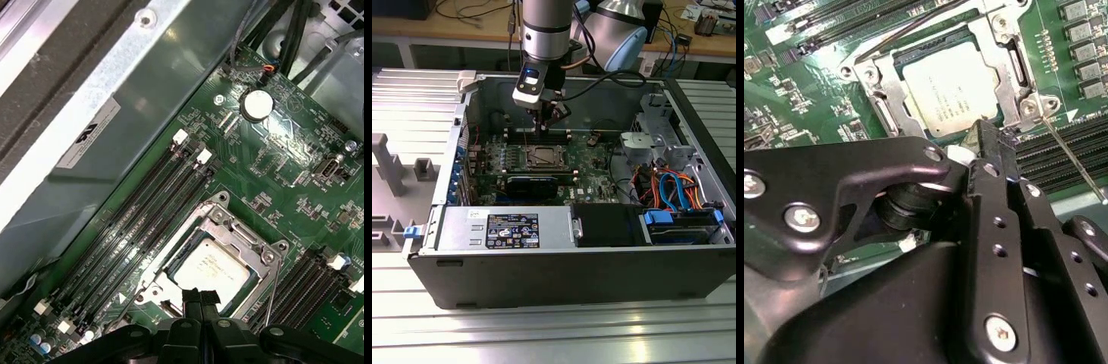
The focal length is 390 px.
What is the distance between the camera and the cpu cover at (1008, 37)? I need it in centimeters. Digits only.
=> 18.1
distance from camera to the thin metal locking lever at (1074, 157)? I need it in centimeters. Digits only.
=> 21.2
Quick one: depth of point (1011, 358)? I need it in centimeters. Digits only.
=> 6.2
Any idea how far the thin metal locking lever at (1074, 157) is from point (1011, 358)? I need it in centimeters. Digits only.
=> 17.0
